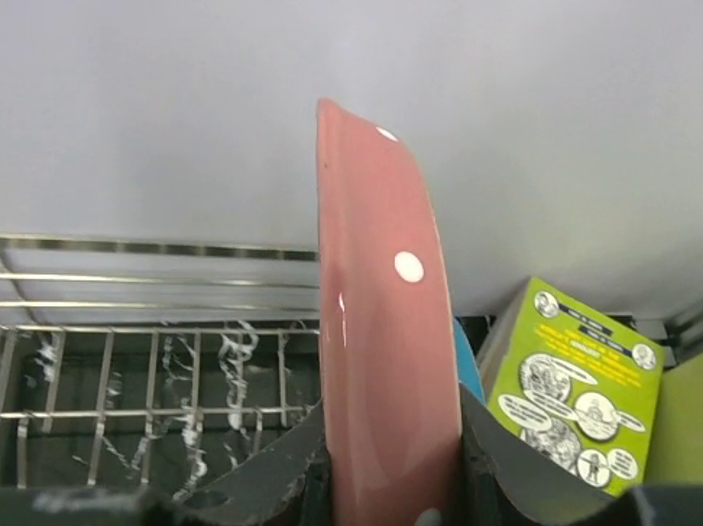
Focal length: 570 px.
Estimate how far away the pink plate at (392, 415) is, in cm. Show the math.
True size ≈ 2.6 cm
Opposite edges: (323, 383), (456, 378)
Apparent size = sqrt((456 - 323)^2 + (383 - 378)^2) = 133 px
Depth = focal length * true size / apparent size = 570 * 2.6 / 133 = 11.1 cm
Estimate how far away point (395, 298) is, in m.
0.11
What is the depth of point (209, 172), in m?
0.29
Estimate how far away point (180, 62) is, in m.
0.23
